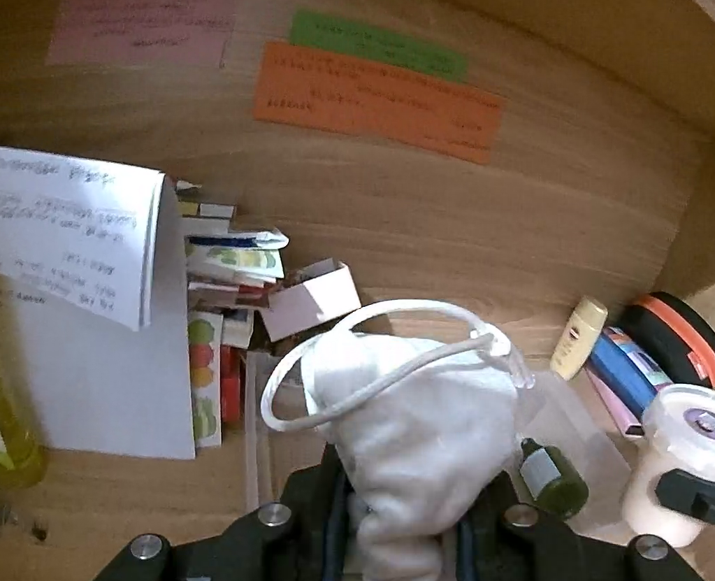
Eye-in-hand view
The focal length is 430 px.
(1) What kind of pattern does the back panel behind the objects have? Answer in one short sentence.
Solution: It has a brown wood-grain pattern.
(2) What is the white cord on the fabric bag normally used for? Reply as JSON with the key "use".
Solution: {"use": "pulling the bag closed or carrying it"}
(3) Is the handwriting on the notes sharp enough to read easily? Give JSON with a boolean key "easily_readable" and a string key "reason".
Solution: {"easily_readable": false, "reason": "the writing is blurry and low in detail"}
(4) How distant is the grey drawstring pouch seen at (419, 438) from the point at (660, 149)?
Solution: 496 mm
